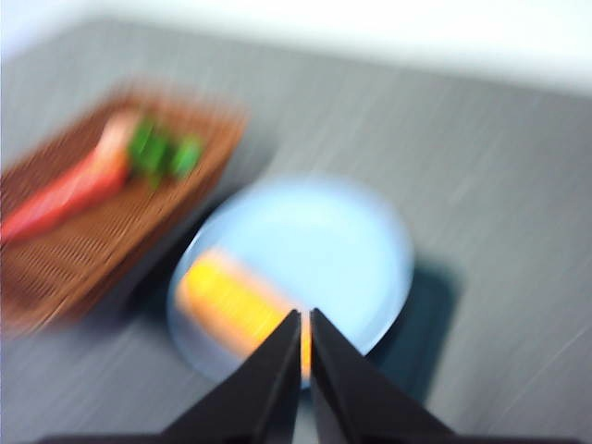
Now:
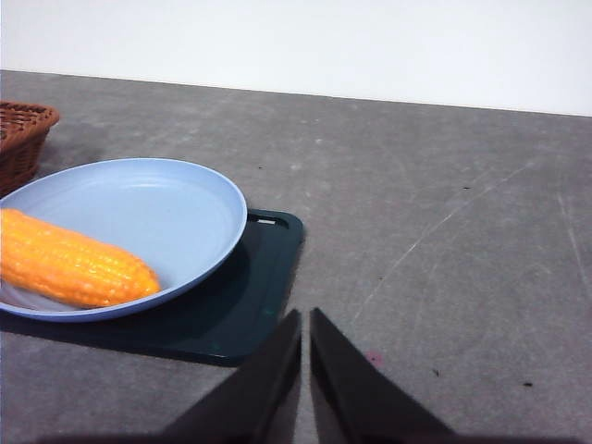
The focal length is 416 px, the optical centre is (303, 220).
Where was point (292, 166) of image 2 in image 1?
[460, 186]
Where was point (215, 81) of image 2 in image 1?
[381, 52]
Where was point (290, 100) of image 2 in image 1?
[463, 79]
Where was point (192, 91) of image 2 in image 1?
[357, 63]
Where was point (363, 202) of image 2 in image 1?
[535, 252]
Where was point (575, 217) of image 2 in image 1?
out of view
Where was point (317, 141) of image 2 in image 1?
[489, 149]
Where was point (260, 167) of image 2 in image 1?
[423, 187]
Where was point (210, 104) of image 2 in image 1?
[374, 86]
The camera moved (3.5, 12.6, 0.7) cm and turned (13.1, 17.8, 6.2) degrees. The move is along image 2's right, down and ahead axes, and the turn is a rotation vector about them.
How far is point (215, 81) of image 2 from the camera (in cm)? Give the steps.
Same point in image 1: (381, 52)
Lens distortion: small
Without the rotation = (381, 52) rotated by (-13.1, -17.8, -6.2) degrees = (237, 156)
Parallax in y = 156 - 81 = 75 px
Pixels from centre = 156 - 220 = -64 px
Depth = (focal length * move down - pixels from centre * move ahead) / parallax = (416 * 12.6 - (-64) * 0.7) / 75 = (5241.6 - (-44.8)) / 75 = 5286.4 / 75 = 70.5 cm
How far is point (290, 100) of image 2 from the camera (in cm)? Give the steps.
Same point in image 1: (463, 79)
Lens distortion: small
Without the rotation = (463, 79) rotated by (-13.1, -17.8, -6.2) degrees = (313, 177)
Parallax in y = 177 - 100 = 77 px
Pixels from centre = 177 - 220 = -43 px
Depth = (focal length * move down - pixels from centre * move ahead) / parallax = (416 * 12.6 - (-43) * 0.7) / 77 = (5241.6 - (-30.1)) / 77 = 5271.7 / 77 = 68.5 cm
